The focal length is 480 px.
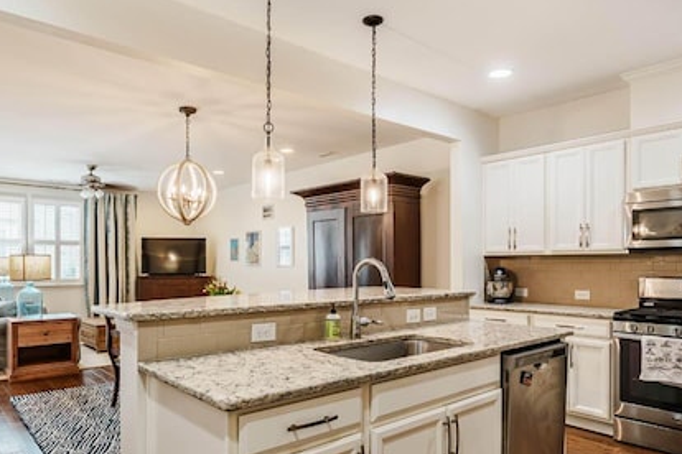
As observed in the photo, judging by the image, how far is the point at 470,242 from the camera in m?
4.67

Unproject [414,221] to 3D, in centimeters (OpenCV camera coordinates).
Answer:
(79, -5, 538)

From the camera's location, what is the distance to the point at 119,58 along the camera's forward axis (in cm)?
332

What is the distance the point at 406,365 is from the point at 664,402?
255cm

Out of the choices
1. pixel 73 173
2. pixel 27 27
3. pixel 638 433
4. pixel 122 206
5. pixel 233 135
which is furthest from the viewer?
pixel 122 206

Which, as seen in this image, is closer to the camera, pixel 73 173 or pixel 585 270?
pixel 585 270

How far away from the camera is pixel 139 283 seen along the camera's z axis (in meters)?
8.65

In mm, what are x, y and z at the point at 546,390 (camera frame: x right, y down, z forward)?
(1091, 882, 2590)

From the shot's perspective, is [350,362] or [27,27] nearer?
[350,362]

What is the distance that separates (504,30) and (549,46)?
1.51 ft

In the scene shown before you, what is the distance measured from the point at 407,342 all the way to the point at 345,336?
39 centimetres

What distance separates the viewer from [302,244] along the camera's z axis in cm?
721

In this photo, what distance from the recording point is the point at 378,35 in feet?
10.7

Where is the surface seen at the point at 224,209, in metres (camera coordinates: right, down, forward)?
(-2.21, -0.31, 9.08)

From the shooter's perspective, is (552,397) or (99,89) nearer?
(552,397)

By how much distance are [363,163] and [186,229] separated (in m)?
4.79

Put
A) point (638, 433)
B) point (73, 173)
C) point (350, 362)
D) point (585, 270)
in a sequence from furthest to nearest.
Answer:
point (73, 173)
point (585, 270)
point (638, 433)
point (350, 362)

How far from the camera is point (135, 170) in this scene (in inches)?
284

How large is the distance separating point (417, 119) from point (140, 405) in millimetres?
3239

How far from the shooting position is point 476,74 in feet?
13.0

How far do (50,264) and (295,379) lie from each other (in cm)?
761

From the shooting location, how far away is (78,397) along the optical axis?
443 centimetres

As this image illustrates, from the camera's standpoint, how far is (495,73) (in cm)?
395
